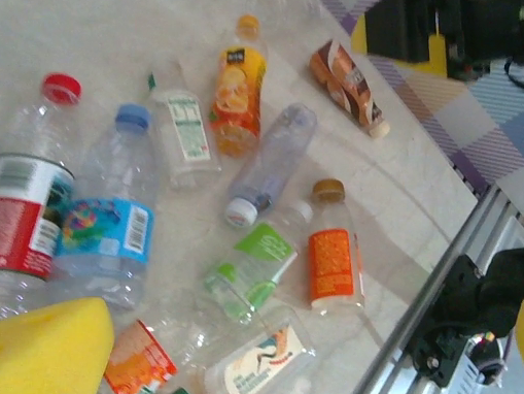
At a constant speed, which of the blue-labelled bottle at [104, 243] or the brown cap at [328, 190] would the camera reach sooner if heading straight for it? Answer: the blue-labelled bottle
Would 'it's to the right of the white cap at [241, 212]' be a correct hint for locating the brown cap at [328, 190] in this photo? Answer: yes
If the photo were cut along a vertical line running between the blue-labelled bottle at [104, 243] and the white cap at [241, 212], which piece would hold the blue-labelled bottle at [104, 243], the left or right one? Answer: left
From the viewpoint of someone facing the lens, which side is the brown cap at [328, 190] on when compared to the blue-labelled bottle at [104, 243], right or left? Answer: left
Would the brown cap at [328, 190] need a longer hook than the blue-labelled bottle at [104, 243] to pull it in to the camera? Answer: yes
